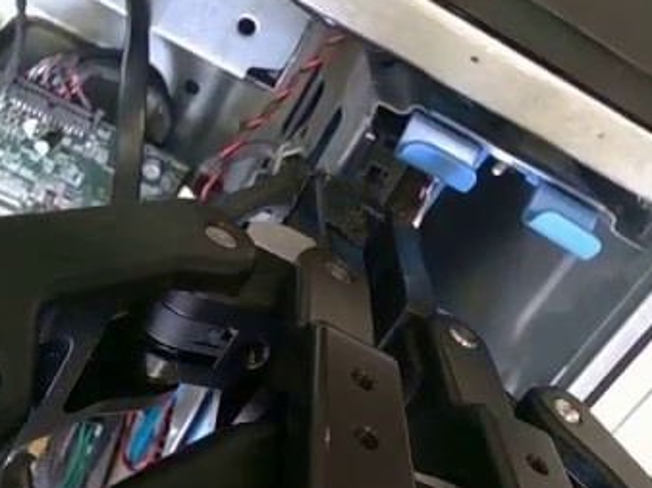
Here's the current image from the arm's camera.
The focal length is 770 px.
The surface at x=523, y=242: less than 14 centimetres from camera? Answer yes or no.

no

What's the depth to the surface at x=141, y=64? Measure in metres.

approx. 0.198 metres

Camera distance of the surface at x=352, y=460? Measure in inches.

approx. 3.1 inches

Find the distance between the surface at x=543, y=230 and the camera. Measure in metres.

approx. 0.156 metres

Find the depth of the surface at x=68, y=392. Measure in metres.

approx. 0.093 metres

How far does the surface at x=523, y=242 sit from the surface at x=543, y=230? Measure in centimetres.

approx. 6.7 centimetres

